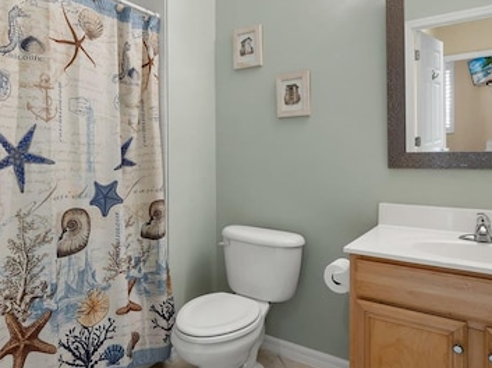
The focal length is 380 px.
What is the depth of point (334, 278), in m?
1.45
